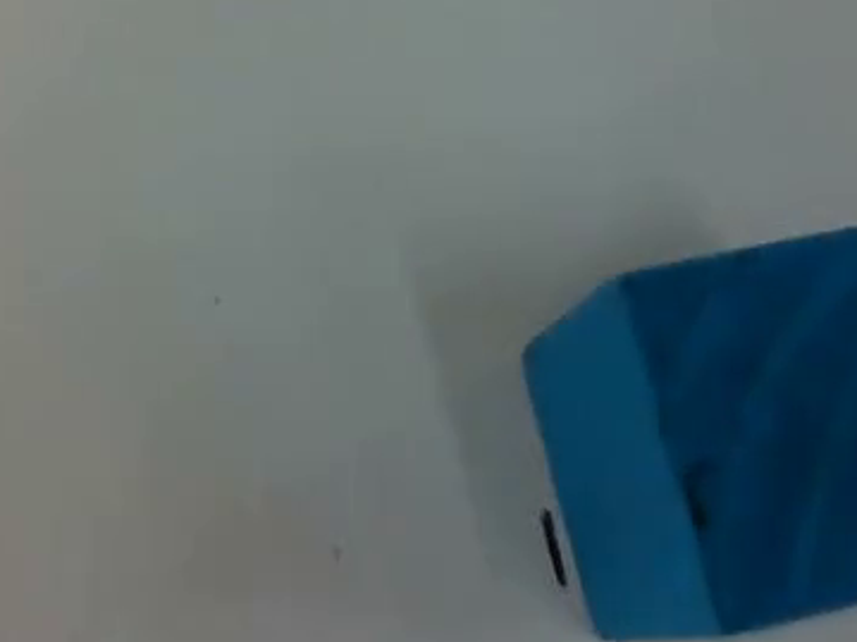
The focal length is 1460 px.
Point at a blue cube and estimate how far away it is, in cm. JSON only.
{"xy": [769, 423], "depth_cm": 19.8}
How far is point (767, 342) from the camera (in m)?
0.201
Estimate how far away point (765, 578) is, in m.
0.193
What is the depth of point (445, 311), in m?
0.250
